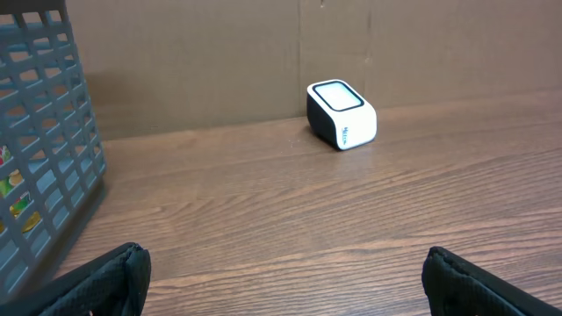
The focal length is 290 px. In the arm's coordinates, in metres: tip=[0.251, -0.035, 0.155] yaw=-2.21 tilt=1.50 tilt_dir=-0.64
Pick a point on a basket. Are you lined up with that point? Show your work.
Basket: pixel (51, 152)
Going straight down, the gripper lands: below the image
Offset right in the image ≈ -0.235 m
Offset up in the image ≈ 0.184 m
Image right, in the arm's axes = (cos(yaw), sin(yaw)) = (cos(-2.21), sin(-2.21)) = (-0.597, -0.803)
Image up, in the arm's axes = (-sin(yaw), cos(yaw)) = (0.803, -0.597)
Move = offset right × image right + offset up × image up = -0.235 × (-0.597, -0.803) + 0.184 × (0.803, -0.597) = (0.288, 0.079) m
Goal = tip + move = (0.251, -0.035) + (0.288, 0.079) = (0.539, 0.044) m
Length of the move = √(0.288² + 0.079²) = 0.299 m
Lined up (within 0.02 m)? 0.299 ≥ 0.02, so no
